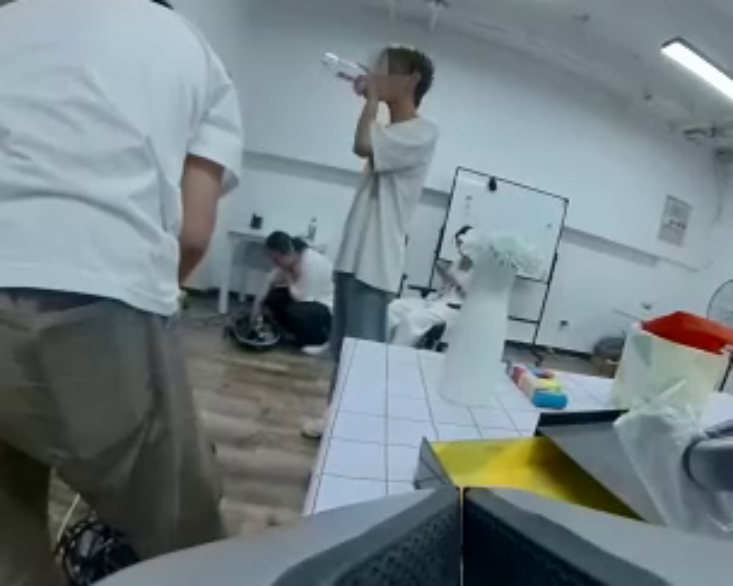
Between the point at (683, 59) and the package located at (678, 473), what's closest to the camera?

the package located at (678, 473)

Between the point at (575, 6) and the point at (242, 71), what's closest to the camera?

the point at (575, 6)

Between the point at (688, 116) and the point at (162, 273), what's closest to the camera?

the point at (162, 273)

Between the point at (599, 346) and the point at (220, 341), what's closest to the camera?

the point at (220, 341)

